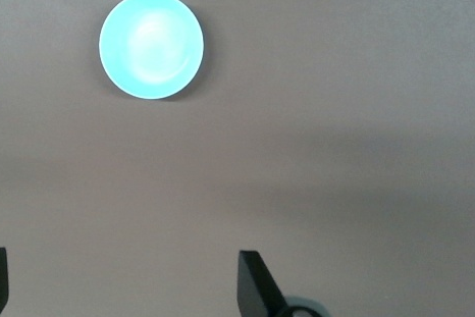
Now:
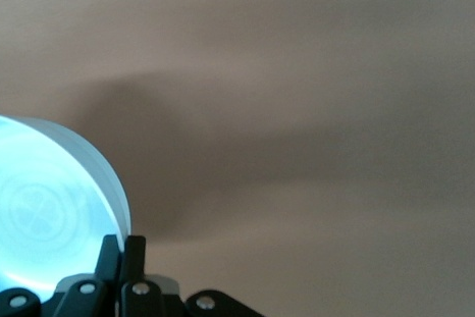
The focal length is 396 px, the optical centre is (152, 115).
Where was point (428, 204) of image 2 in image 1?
[224, 105]
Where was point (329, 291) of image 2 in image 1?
[171, 149]
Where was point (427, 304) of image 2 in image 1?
[220, 166]
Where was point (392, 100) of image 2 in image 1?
[209, 44]
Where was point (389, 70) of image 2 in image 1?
[209, 29]
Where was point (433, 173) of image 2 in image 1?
[227, 87]
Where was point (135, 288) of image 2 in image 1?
on the gripper
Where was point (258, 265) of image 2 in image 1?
[135, 127]
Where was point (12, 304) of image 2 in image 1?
on the gripper
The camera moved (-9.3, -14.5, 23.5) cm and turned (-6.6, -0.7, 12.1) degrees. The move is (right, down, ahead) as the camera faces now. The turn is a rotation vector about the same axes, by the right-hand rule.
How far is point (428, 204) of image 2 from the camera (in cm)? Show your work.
Same point in image 1: (224, 105)
Lens distortion: small
Without the rotation = (224, 105) rotated by (6.6, 0.7, -12.1) degrees = (221, 44)
Disparity in x = 221 - 428 = -207 px
Pixels from centre = 221 - 152 = 69 px
Depth = (focal length * move right - pixels from centre * move ahead) / disparity = (396 * (-9.3) - 69 * 23.5) / (-207) = (-3682.8 - 1621.5) / (-207) = -5304.3 / (-207) = 25.6 cm
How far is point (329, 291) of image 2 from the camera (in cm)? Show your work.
Same point in image 1: (171, 149)
Lens distortion: small
Without the rotation = (171, 149) rotated by (6.6, 0.7, -12.1) degrees = (178, 98)
Disparity in y = 98 - 291 = -193 px
Pixels from centre = 98 - 115 = -17 px
Depth = (focal length * move down - pixels from centre * move ahead) / disparity = (396 * (-14.5) - (-17) * 23.5) / (-193) = (-5742 - (-399.5)) / (-193) = -5342.5 / (-193) = 27.7 cm
